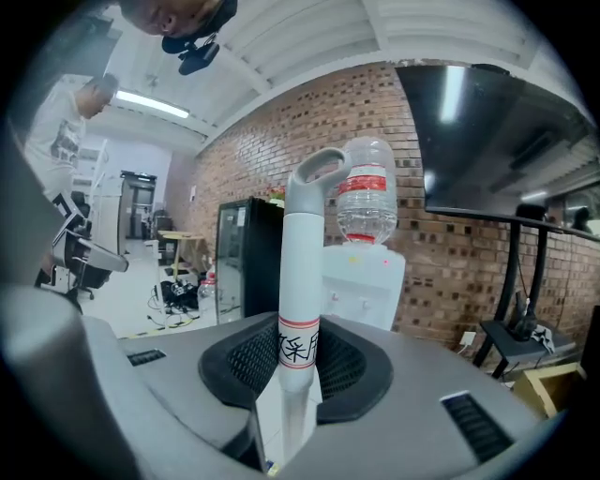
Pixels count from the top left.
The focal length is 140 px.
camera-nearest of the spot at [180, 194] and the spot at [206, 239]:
the spot at [206, 239]
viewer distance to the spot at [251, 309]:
81.9 centimeters
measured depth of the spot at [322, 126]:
99.7 centimeters
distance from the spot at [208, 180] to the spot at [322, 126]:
213.3 centimeters
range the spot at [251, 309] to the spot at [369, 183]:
94.3 centimeters
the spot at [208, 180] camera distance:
213.0 centimeters
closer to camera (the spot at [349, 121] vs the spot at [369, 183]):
the spot at [369, 183]
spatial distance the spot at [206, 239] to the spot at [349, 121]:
243.7 centimeters
